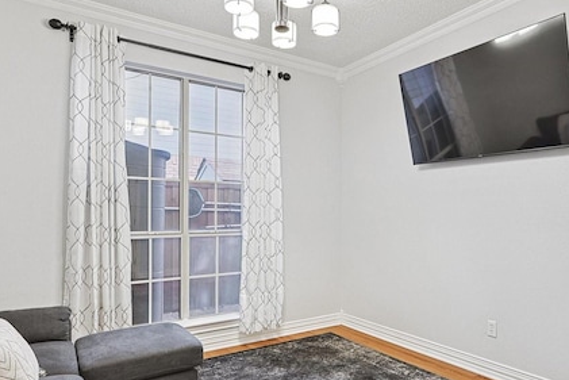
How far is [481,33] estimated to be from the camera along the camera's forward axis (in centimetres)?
316

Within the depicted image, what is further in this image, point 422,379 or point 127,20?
point 127,20

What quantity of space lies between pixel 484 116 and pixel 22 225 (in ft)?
10.9

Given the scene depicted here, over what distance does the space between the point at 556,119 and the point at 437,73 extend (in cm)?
97

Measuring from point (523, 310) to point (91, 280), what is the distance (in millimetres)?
3094

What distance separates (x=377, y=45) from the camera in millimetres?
3967

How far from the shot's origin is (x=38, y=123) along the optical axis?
10.8 ft

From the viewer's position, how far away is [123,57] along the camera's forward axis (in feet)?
11.6

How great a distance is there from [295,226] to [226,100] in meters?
1.38

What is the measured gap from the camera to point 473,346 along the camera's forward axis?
308cm

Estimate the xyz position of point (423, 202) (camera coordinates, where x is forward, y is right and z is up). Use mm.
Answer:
(3609, 1219, -107)

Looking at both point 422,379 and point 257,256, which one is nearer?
point 422,379

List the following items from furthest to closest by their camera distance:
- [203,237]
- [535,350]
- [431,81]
1. [203,237]
2. [431,81]
3. [535,350]

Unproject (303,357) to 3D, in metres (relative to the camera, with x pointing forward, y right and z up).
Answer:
(3.47, 0.16, -1.39)

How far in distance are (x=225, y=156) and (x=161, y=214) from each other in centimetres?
79

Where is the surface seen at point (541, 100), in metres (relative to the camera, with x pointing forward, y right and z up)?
(2.56, 1.62, 0.56)

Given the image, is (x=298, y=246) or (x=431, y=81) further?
(x=298, y=246)

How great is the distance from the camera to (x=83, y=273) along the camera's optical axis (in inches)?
128

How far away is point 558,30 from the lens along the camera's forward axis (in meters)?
2.42

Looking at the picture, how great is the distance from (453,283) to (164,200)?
8.29ft

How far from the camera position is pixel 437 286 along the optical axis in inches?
135

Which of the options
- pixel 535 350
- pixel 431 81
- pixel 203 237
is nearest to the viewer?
pixel 535 350

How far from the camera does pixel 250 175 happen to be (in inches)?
158
